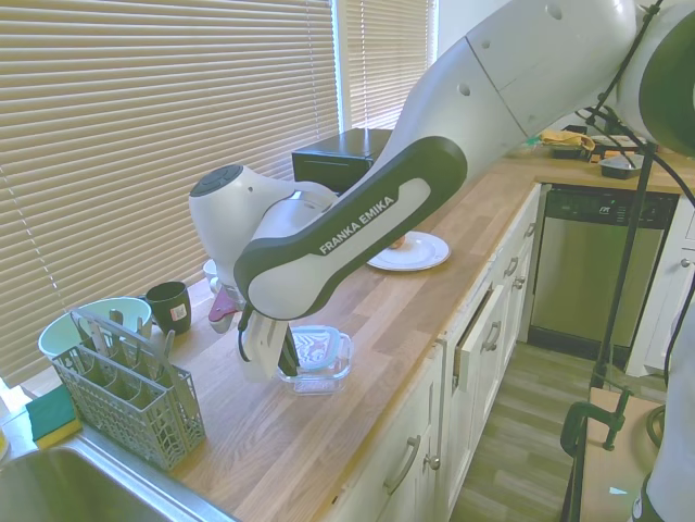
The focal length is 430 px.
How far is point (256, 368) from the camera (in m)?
0.551
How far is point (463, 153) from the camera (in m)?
0.371
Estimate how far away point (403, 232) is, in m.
0.396
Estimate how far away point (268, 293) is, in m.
0.422
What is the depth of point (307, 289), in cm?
42.1
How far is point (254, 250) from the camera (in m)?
0.422
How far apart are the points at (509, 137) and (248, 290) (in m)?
0.286
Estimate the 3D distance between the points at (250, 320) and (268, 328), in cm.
3.8
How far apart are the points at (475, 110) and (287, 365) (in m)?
0.481
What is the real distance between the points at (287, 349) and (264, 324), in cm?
11.4
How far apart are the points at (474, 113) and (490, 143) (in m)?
0.031
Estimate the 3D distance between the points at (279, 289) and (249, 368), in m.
0.183
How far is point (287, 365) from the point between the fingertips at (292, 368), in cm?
2.4
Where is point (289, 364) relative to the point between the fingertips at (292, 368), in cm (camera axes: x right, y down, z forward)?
-0.2, -1.1, -2.5
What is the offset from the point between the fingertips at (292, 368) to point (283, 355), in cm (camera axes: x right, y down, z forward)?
-0.7, -3.2, -4.7
